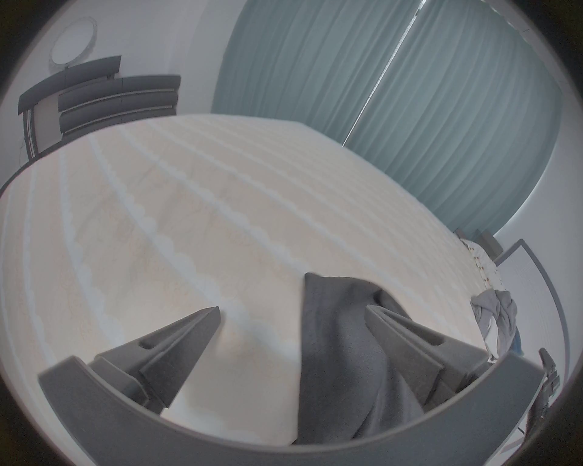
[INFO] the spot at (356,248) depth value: 8.7 in
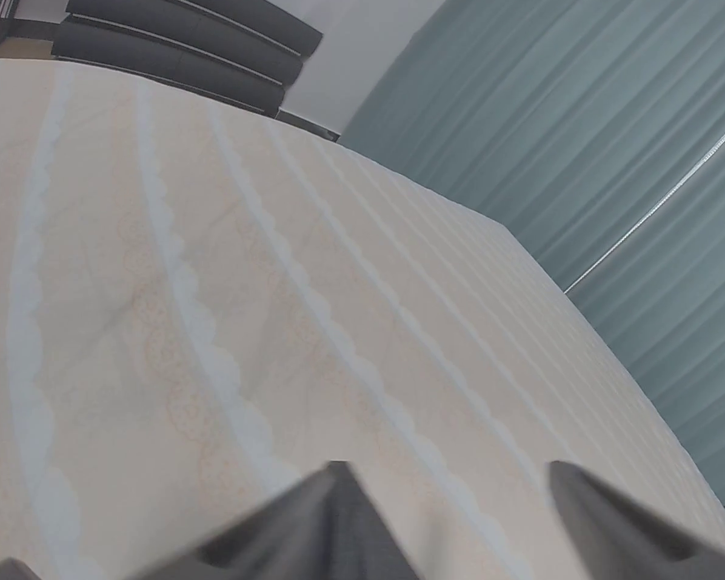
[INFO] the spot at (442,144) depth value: 60.3 in
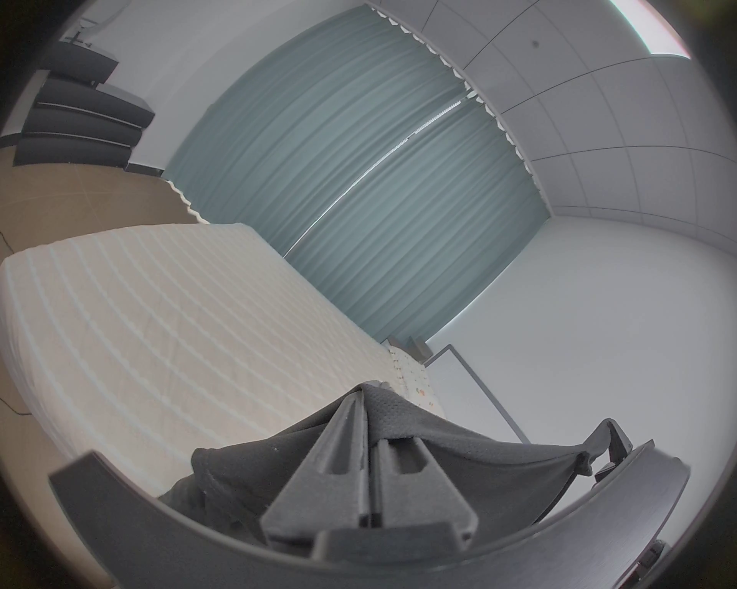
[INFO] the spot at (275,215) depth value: 62.2 in
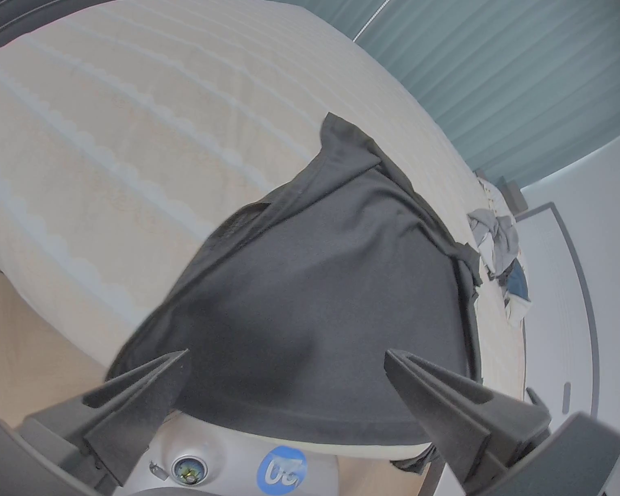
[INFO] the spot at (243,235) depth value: 6.0 in
